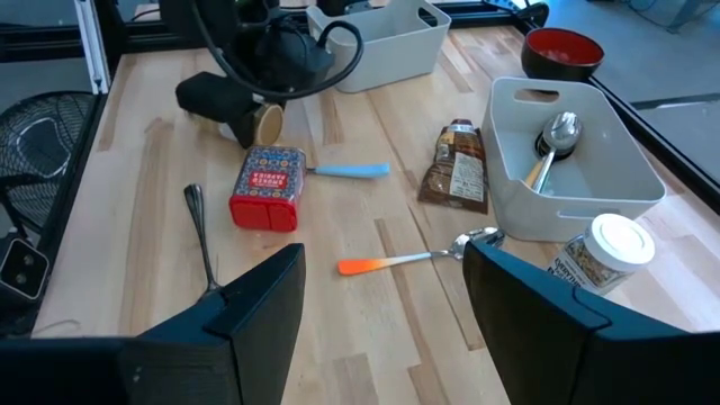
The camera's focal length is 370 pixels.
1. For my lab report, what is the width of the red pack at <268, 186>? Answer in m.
0.064 m
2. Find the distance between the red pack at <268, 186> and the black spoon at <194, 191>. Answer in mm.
105 mm
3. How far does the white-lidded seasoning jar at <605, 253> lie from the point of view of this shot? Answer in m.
0.264 m
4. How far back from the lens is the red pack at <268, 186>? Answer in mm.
368 mm
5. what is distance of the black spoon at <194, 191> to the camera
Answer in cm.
41.2 cm
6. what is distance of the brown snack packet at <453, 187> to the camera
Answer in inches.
17.1 in
